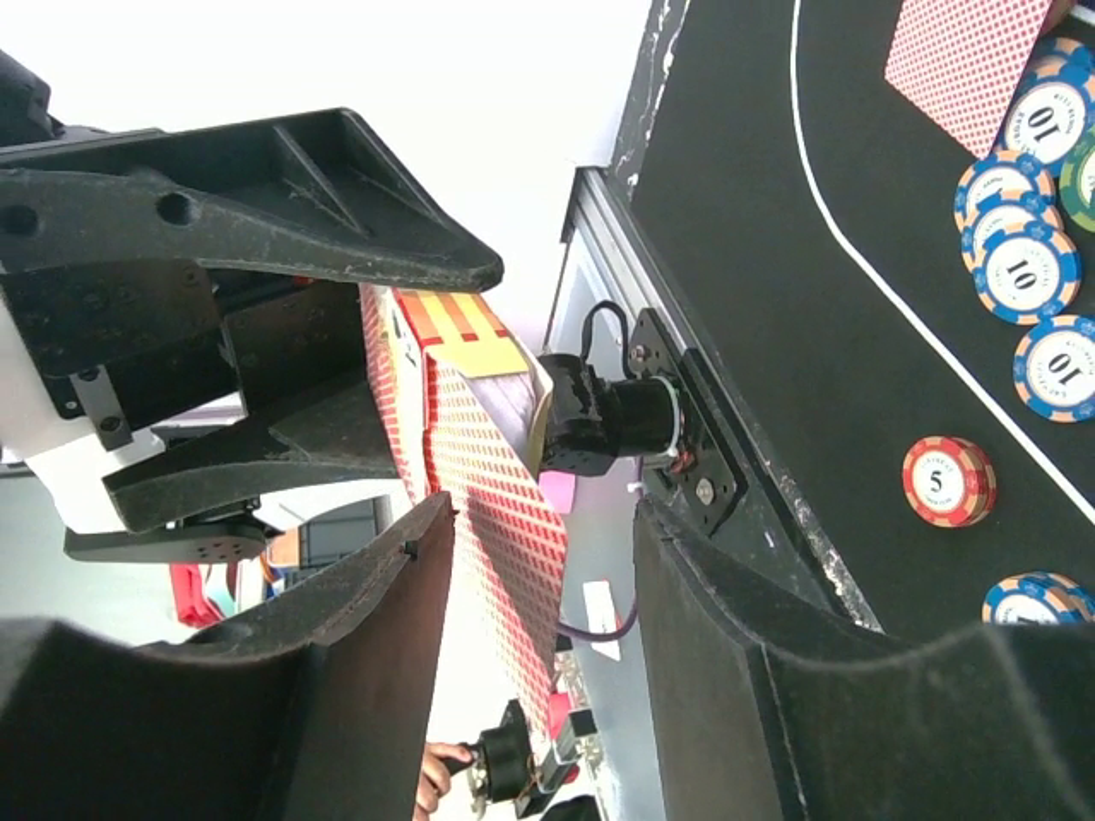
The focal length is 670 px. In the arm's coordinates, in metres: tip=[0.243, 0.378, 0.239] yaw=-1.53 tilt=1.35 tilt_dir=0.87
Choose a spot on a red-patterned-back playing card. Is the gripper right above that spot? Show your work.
Red-patterned-back playing card: at (960, 52)
Going straight down, the gripper lands at: (541, 506)
Offset right in the picture: about -0.089 m, after correcting for the viewing angle (in raw pixels, the point is right of the landing spot)
Offset up in the picture: about 0.151 m
Picture right, in the arm's axes = (cos(yaw), sin(yaw)) = (cos(-1.53), sin(-1.53)) = (0.041, -0.999)
Picture up, in the arm's axes = (-sin(yaw), cos(yaw)) = (0.999, 0.041)
Move = offset right * picture right + offset up * picture up = -0.089 * (0.041, -0.999) + 0.151 * (0.999, 0.041) = (0.147, 0.095) m
Target = tip + move = (0.243, 0.378) + (0.147, 0.095) = (0.390, 0.473) m
Length of the move = sqrt(0.147^2 + 0.095^2) = 0.175 m
Lined up (within 0.02 m)? 0.175 >= 0.02, so no
